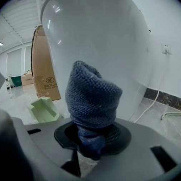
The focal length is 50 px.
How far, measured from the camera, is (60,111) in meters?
0.324

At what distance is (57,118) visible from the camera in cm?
17.9

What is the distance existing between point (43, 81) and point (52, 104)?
0.839 ft

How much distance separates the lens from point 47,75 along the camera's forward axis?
0.332 metres

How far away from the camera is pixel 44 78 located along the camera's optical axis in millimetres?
323

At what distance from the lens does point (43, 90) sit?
0.340 m

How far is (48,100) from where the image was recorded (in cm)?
19.2

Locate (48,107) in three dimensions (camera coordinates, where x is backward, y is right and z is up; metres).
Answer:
(-0.198, -0.183, -0.075)

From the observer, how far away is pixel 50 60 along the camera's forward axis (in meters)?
0.311

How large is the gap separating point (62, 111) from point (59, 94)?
155 mm

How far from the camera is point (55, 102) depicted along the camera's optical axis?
38.3cm

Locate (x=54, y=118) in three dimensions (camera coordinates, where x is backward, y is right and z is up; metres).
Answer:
(-0.177, -0.142, -0.112)

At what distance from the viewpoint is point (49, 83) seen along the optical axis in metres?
0.351

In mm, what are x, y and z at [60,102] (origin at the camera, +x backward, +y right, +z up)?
(-391, -232, -95)
